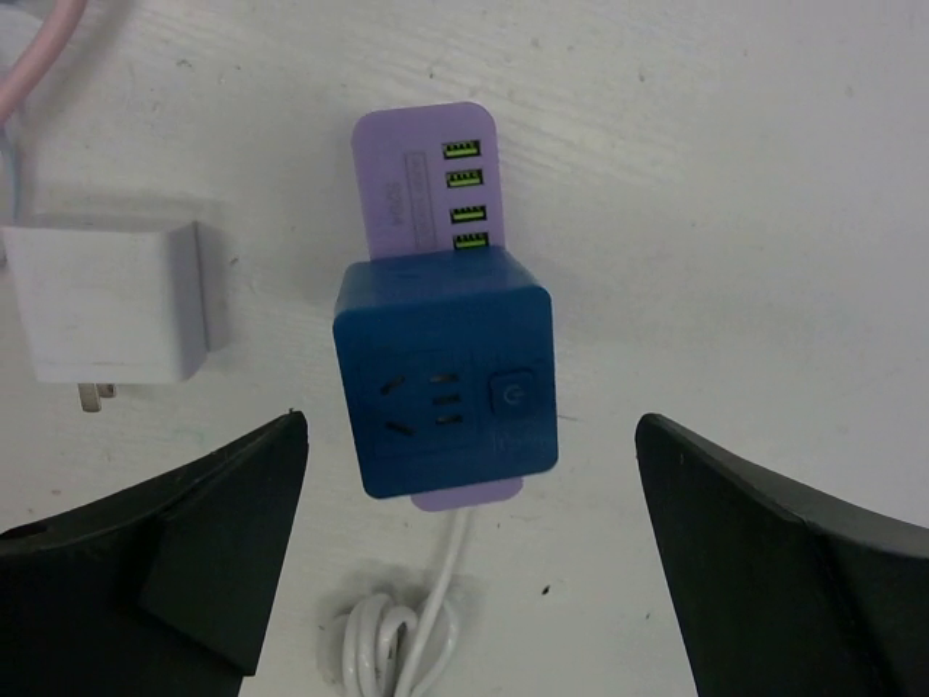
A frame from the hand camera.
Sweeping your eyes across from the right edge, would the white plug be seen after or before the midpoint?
after
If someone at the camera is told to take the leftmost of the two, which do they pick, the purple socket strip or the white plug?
the white plug
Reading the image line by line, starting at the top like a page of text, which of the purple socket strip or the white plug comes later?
the white plug
